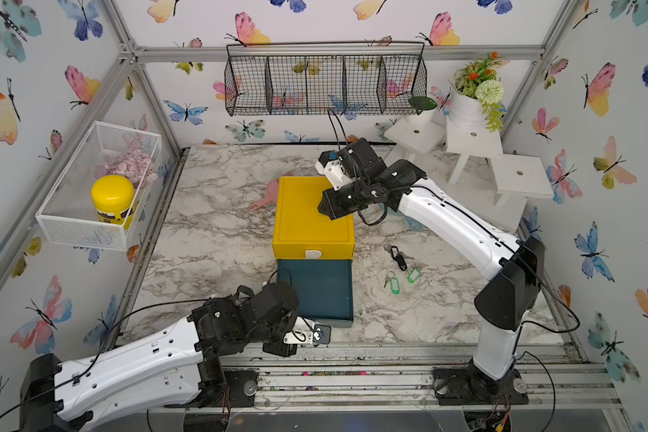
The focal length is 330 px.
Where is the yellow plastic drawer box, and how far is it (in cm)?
(305, 232), 76.3 cm
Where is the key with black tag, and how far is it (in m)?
(400, 258), 0.959 m
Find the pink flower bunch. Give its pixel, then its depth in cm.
(136, 165), 70.4 cm
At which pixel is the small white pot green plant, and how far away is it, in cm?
(422, 107), 103.6 cm
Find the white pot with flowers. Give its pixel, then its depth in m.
(477, 101), 0.866 m
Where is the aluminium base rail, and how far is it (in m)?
(292, 378), 0.772 m
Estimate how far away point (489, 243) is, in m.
0.484
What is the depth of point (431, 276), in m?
0.932
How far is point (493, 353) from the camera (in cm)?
60.1
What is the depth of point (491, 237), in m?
0.490
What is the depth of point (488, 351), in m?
0.605
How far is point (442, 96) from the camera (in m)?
1.113
